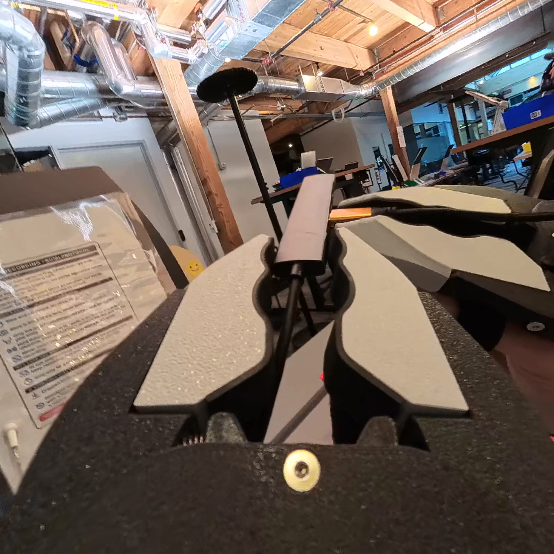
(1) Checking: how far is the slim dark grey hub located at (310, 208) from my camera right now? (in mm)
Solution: 154 millimeters
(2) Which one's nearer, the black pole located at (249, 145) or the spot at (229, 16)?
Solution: the black pole located at (249, 145)
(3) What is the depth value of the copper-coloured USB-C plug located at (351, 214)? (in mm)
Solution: 147 millimeters
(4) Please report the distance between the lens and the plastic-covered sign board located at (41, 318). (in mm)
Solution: 372 millimeters
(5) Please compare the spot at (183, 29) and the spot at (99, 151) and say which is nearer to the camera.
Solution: the spot at (183, 29)
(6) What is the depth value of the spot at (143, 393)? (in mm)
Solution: 69 millimeters
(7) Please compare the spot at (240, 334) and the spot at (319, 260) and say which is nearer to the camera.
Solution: the spot at (240, 334)
